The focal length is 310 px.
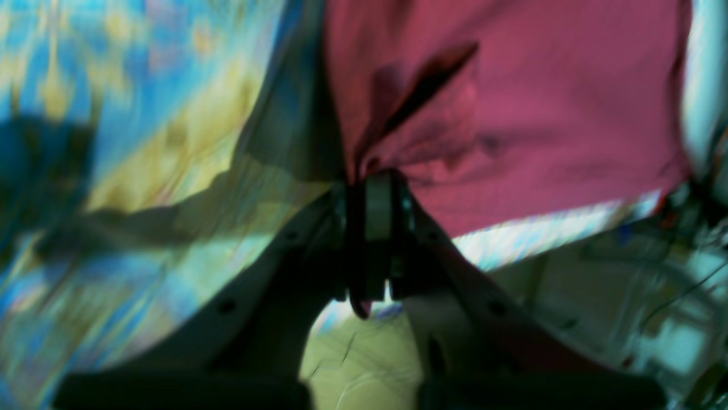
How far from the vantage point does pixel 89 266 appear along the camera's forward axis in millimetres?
125

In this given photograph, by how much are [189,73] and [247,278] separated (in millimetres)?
100

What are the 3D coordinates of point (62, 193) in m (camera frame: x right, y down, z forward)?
(-0.115, -0.005, 0.114)

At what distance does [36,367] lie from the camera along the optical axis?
123 mm

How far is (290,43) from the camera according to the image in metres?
0.144

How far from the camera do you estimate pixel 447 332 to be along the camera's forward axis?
0.071 meters

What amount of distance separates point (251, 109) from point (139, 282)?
0.302 feet

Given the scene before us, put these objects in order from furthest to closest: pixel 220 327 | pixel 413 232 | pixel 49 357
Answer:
pixel 49 357
pixel 413 232
pixel 220 327

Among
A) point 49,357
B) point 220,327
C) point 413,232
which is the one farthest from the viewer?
point 49,357

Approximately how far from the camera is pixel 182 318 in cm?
15.0

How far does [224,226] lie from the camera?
0.151 metres

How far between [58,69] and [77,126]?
0.019 meters

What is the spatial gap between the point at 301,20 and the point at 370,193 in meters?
0.099

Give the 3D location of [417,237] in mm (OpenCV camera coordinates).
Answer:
(13, 8, 87)

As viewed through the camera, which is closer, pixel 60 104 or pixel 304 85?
pixel 60 104

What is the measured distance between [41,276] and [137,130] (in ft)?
0.220

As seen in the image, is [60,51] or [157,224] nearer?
[60,51]

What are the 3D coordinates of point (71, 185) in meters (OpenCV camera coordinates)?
(-0.112, -0.008, 0.115)

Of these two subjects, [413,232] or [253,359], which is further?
[413,232]

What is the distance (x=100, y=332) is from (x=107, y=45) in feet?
0.386

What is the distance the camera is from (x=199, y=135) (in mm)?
134

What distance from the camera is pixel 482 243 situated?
0.268 m

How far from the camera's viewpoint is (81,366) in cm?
13.2
